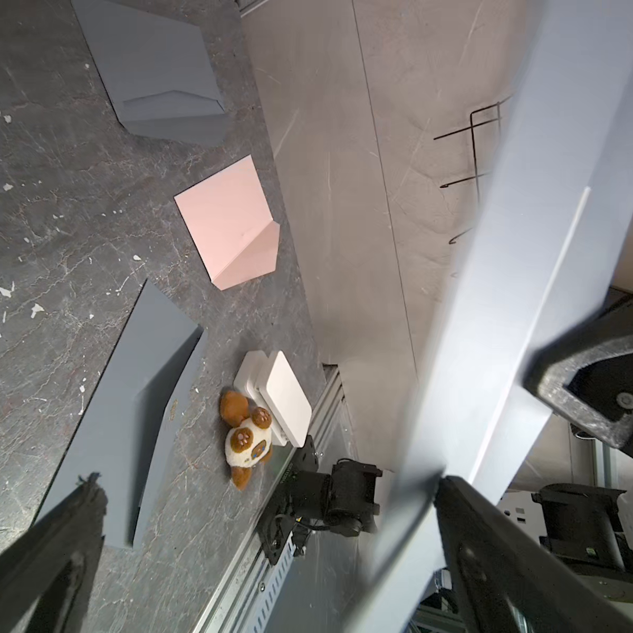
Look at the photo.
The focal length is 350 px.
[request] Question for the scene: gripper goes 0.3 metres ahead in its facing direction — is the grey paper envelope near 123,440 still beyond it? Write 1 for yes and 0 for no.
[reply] 0
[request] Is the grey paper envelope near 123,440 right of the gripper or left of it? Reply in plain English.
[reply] I'd say left.
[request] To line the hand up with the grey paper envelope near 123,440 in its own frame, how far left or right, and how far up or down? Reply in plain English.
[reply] Go 0.139 metres to the left and 0.170 metres down.
